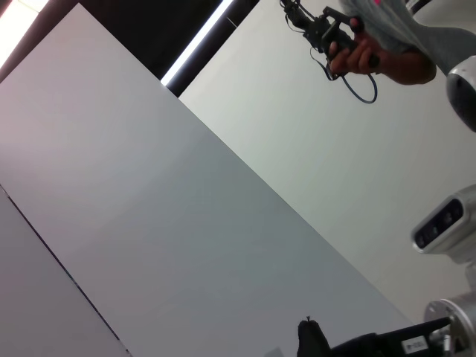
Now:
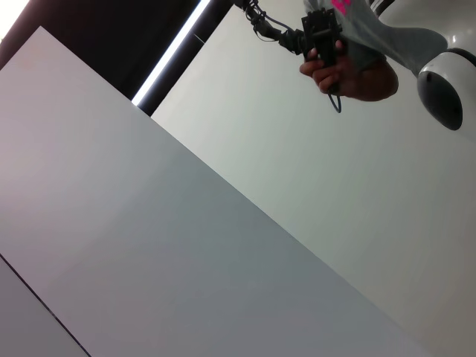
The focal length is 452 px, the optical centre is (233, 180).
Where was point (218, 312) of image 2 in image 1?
[232, 293]
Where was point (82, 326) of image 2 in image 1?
[102, 295]
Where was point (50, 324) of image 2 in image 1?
[72, 291]
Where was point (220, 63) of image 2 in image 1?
[251, 48]
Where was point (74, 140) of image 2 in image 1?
[105, 118]
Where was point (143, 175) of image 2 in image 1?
[169, 156]
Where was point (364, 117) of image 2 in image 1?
[393, 113]
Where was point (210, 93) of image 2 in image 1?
[239, 78]
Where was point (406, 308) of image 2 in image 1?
[418, 306]
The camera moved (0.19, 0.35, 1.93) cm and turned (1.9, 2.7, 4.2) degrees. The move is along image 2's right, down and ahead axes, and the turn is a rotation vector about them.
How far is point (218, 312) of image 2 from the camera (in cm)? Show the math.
Match in image 1: (232, 293)
Lens distortion: small
Corrected for the turn = (232, 293) rotated by (-1.9, -2.7, -4.2) degrees = (220, 310)
Parallax in x = 220 − 218 = 2 px, too small to triangulate
Estimated depth ≈ 78.3 cm
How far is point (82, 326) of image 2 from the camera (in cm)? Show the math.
Match in image 1: (102, 295)
Lens distortion: small
Corrected for the turn = (102, 295) rotated by (-1.9, -2.7, -4.2) degrees = (87, 323)
Parallax in x = 87 − 82 = 5 px, too small to triangulate
Estimated depth ≈ 83.5 cm
